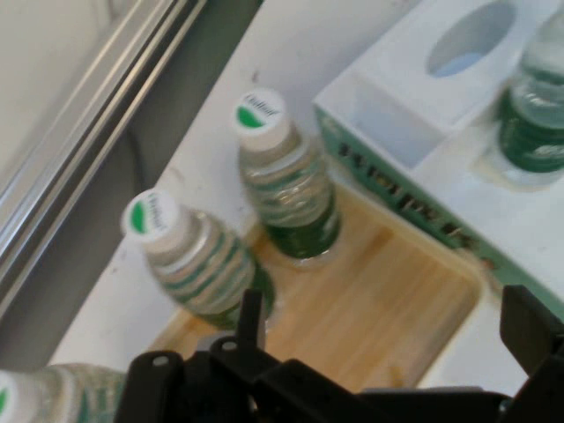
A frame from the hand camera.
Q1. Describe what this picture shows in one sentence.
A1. A black gripper is held above a light surface with several clear bottles with green labels, a tan tray, and a white and green box with an opening in its top.

Q2. Guess how far the tray at (397, 292) is from the lens. Round it.
A2. Around 0.42 meters.

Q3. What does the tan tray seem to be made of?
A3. The tan tray seems to be made of wood.

Q4. What's the distance between the spot at pixel (226, 362) and the spot at pixel (186, 85)? Round it.
A4. Around 0.79 meters.

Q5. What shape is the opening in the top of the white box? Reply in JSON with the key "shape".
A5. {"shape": "oval"}

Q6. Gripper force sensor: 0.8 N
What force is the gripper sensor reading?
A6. The gripper force sensor reads 0.8 N.

